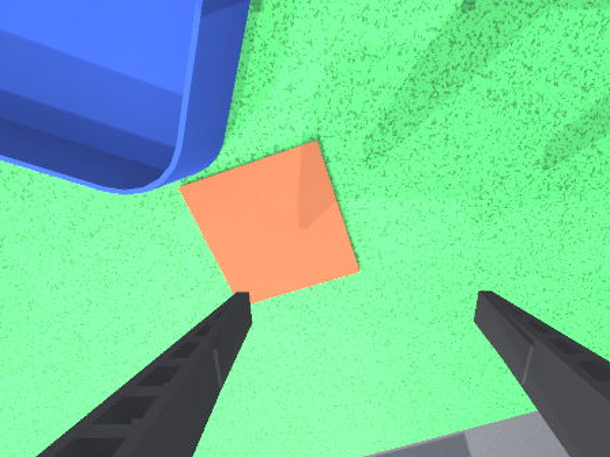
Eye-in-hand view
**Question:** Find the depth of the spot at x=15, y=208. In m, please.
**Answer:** 0.198 m

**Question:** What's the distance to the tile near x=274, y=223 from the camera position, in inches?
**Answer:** 7.2 in

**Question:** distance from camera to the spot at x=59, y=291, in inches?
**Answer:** 8.4 in

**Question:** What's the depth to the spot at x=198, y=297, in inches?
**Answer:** 8.1 in

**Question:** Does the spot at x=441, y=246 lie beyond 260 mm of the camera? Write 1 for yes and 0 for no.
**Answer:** 0

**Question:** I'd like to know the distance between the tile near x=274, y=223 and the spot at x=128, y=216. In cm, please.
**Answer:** 8.3 cm

